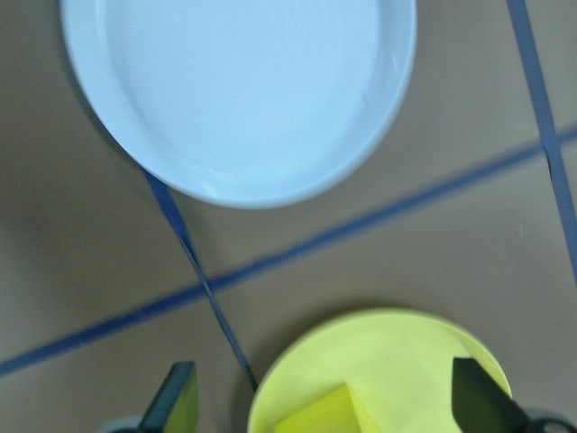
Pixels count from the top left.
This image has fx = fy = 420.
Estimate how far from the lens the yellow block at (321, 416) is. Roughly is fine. The yellow block at (321, 416) sits about 12 in away.
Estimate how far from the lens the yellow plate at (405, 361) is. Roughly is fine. The yellow plate at (405, 361) sits about 12 in away.
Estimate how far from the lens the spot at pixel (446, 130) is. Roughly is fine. The spot at pixel (446, 130) sits about 11 in away.
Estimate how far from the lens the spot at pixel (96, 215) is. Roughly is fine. The spot at pixel (96, 215) sits about 11 in away.
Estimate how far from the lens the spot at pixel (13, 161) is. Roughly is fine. The spot at pixel (13, 161) sits about 10 in away.
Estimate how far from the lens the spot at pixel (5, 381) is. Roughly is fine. The spot at pixel (5, 381) sits about 12 in away.
